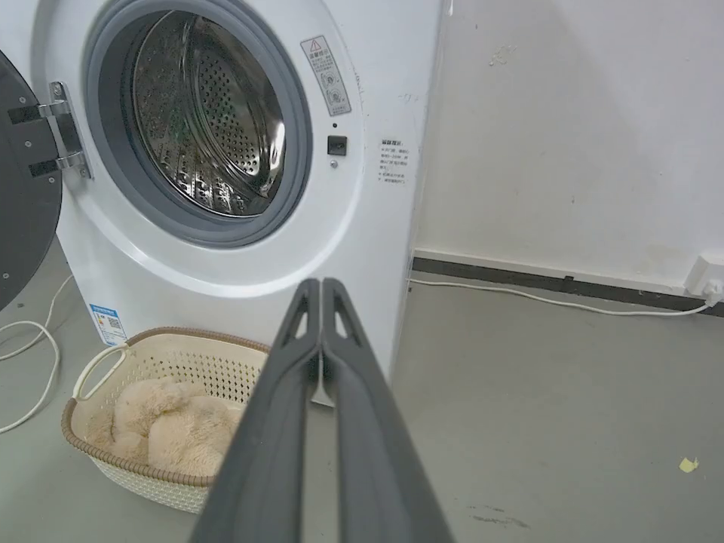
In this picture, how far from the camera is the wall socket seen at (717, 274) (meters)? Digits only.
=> 0.90
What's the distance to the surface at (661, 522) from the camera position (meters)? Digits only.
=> 0.57
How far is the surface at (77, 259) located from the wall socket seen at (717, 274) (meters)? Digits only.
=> 1.34
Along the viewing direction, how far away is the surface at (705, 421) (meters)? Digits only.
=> 0.72
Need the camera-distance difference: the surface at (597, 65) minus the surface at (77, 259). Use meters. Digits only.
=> 0.16
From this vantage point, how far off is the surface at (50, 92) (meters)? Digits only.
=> 0.46
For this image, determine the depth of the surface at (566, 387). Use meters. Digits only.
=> 0.77
